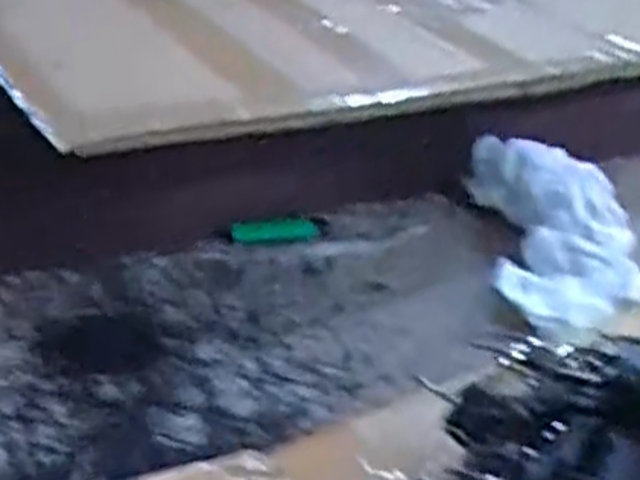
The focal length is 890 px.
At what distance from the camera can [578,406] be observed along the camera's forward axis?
0.41 meters

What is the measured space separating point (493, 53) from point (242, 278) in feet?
0.97

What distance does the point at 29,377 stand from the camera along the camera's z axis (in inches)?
21.29

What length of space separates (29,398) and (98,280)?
0.13 meters

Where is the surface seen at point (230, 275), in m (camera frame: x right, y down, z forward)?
(-0.066, 0.026, 0.659)

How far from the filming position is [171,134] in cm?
58.4

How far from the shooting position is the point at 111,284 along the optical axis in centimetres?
63.5

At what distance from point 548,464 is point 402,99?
1.182 feet

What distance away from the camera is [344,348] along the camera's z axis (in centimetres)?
59.7

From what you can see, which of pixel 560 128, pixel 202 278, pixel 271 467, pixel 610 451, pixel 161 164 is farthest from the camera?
pixel 560 128

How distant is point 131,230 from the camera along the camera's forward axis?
2.090ft

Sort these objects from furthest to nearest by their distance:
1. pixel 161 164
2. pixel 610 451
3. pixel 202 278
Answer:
pixel 202 278 → pixel 161 164 → pixel 610 451

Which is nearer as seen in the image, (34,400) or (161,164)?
(34,400)

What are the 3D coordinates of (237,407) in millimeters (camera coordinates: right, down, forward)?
(-50, 103, 544)

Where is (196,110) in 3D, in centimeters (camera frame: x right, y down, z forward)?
(-8.2, -8.6, 59.1)

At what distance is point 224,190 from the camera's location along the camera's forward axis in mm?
642

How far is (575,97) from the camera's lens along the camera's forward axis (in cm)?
79.8

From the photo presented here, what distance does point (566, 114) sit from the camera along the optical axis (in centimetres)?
80.6

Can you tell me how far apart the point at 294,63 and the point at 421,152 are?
0.525 ft

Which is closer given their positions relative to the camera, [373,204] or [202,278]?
[202,278]

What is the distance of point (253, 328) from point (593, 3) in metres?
0.68

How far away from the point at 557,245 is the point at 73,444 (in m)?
0.38
